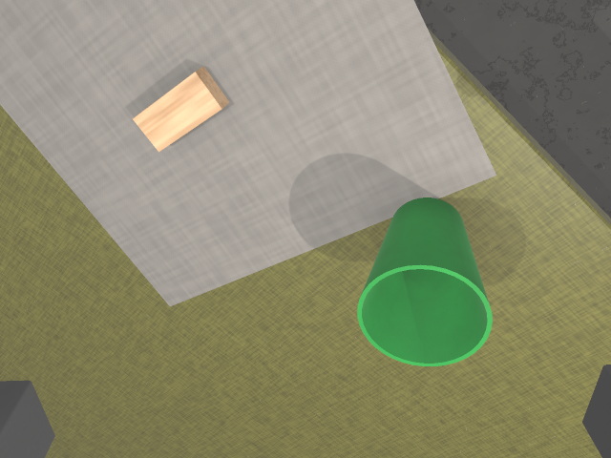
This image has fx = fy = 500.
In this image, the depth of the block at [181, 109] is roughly 39.4 centimeters.
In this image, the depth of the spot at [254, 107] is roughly 39.8 centimeters.
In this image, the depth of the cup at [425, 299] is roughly 39.3 centimeters.
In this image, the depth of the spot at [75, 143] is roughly 45.4 centimeters.
